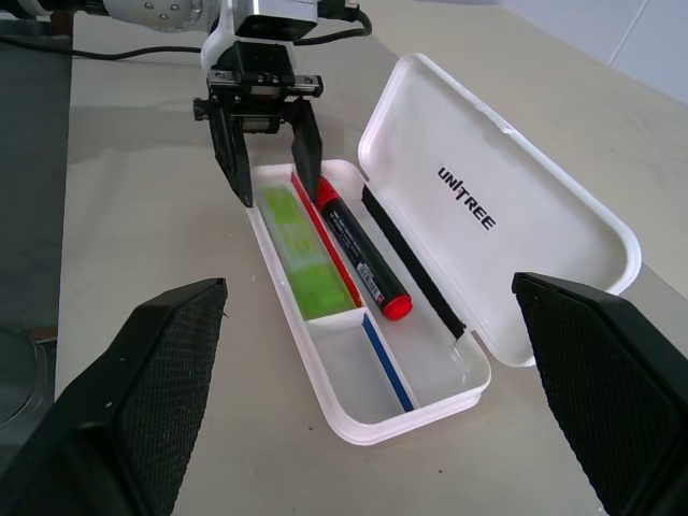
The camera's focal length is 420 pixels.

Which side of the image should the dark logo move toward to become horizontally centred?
left
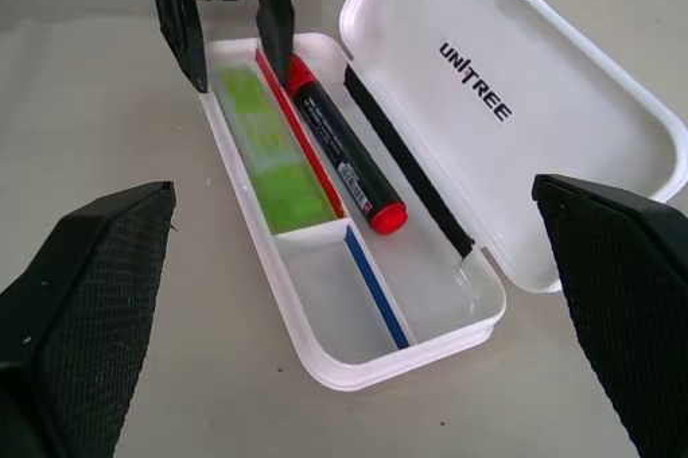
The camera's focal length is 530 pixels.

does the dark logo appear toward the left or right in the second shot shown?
right
